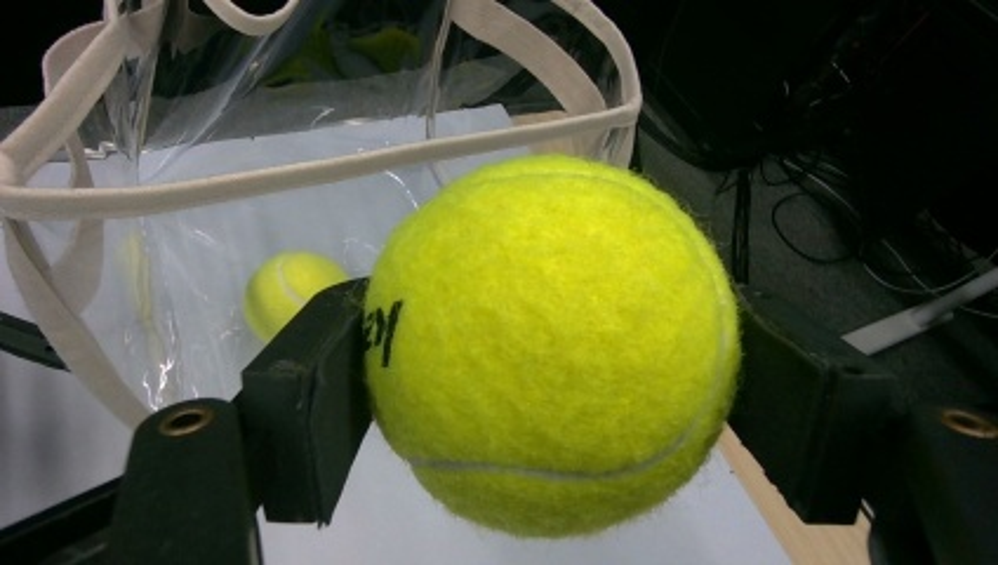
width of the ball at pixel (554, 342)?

Roughly 6.0 cm.

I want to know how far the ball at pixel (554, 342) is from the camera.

Roughly 7.1 cm.

